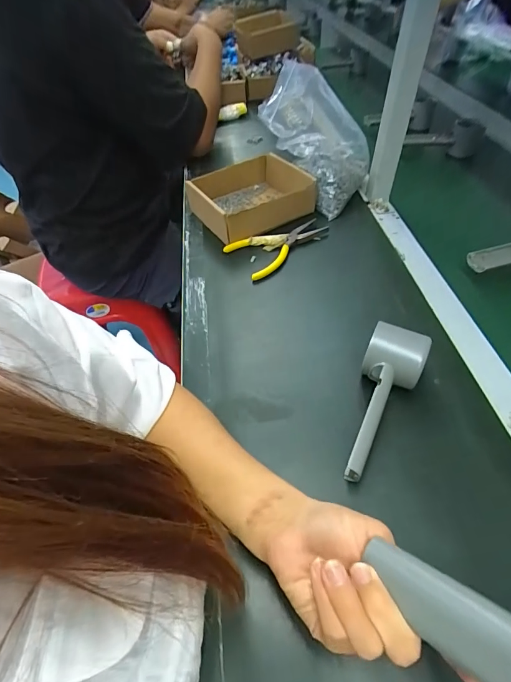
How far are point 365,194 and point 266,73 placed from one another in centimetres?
57.8

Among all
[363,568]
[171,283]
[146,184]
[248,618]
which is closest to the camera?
[363,568]

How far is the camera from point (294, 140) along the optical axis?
588 mm

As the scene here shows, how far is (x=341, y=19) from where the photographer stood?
1813mm

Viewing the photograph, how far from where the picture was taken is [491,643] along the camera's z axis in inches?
6.06

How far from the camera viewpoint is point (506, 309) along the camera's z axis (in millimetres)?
542

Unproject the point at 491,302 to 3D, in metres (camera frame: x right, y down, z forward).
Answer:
(0.346, -0.056, 0.542)

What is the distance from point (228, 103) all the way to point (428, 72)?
2.262ft

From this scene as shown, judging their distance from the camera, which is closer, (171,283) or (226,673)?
(226,673)

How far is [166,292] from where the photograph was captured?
92.0 centimetres

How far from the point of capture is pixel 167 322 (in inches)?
37.24

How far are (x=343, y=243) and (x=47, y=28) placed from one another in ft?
1.845

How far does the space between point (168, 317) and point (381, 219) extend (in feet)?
1.864

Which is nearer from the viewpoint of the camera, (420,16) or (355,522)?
(355,522)

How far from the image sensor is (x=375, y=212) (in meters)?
0.593

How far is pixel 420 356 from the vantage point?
13.27 inches

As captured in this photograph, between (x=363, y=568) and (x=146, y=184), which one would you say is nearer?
(x=363, y=568)

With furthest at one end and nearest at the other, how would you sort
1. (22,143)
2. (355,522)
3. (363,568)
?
(22,143) > (355,522) > (363,568)

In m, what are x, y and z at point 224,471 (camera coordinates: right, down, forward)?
(-0.024, 0.100, 0.283)

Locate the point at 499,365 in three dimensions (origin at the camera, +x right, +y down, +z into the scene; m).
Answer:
(0.258, 0.026, 0.393)

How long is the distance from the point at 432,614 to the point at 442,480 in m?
0.183

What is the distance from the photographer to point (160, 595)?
0.155 metres

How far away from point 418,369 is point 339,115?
0.449 meters
